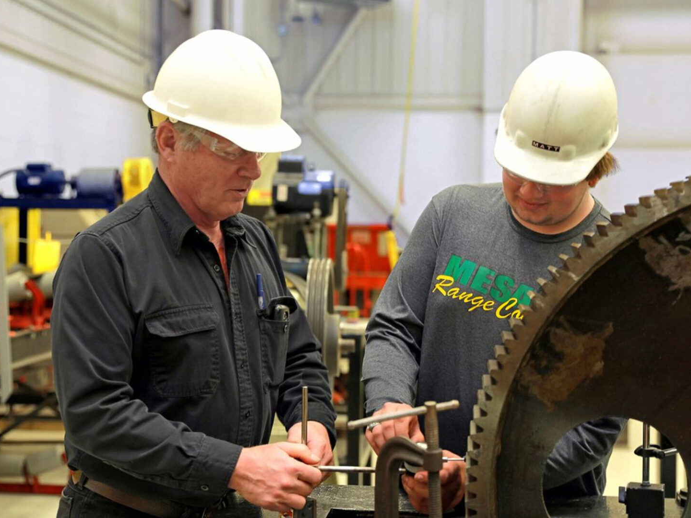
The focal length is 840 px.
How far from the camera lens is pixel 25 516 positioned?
12.6ft

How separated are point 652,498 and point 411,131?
8.69 m

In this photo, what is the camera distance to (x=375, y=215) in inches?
376

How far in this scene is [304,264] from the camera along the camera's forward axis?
4.05 m

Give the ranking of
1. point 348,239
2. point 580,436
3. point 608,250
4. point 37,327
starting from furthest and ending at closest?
point 348,239
point 37,327
point 580,436
point 608,250

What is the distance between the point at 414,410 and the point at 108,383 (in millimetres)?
438

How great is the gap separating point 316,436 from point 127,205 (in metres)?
0.47

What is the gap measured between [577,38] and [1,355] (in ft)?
23.1

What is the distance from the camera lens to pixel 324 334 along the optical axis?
9.58 feet

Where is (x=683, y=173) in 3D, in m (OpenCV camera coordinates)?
(3.43, -0.87, 8.70)

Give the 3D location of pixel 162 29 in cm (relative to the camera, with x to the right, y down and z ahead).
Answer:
(-201, -253, 917)

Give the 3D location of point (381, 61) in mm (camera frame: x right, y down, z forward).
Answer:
(408, -2242, 9542)

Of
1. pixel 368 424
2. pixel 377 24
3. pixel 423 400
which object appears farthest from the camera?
pixel 377 24

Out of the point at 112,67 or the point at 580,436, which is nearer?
the point at 580,436

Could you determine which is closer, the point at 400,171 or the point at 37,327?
the point at 37,327

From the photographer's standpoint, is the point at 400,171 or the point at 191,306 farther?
the point at 400,171

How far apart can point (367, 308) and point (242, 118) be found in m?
4.55

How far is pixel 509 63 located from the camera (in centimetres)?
905

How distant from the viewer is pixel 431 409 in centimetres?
90

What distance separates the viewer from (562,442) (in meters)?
1.20

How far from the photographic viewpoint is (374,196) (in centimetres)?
952

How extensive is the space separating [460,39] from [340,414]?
5902 millimetres

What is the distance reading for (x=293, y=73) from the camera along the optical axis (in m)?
9.56
